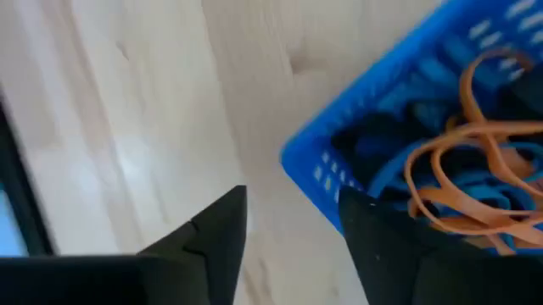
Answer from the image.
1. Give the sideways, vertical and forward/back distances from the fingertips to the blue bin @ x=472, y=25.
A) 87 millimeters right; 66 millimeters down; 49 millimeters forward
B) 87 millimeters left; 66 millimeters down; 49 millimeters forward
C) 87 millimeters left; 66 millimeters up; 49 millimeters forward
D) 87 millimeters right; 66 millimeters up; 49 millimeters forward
D
